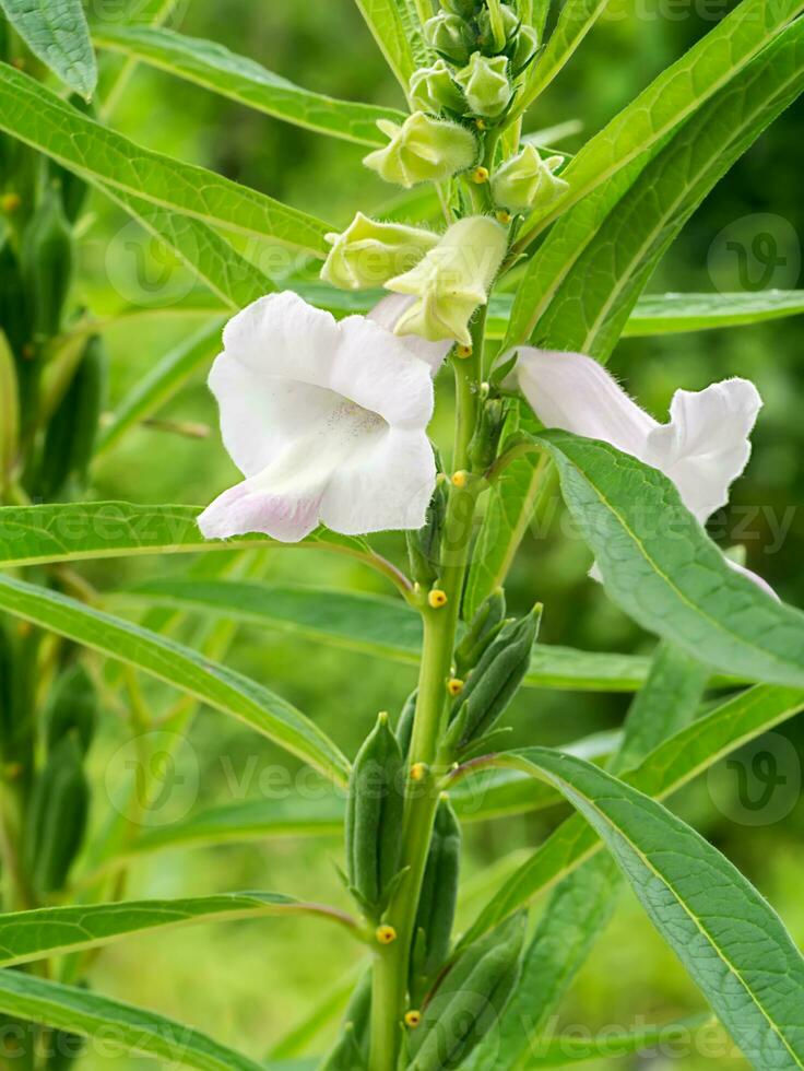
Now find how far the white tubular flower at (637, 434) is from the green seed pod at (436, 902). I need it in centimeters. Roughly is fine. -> Approximately 7 centimeters.
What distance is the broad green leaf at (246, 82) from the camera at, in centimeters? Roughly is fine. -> Somewhere near 29 centimeters.
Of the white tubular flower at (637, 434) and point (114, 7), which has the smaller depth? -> Looks like the white tubular flower at (637, 434).
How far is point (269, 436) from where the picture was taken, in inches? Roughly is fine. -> Roughly 9 inches.
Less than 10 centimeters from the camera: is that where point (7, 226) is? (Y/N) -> N
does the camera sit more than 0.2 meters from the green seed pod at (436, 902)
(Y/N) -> Y
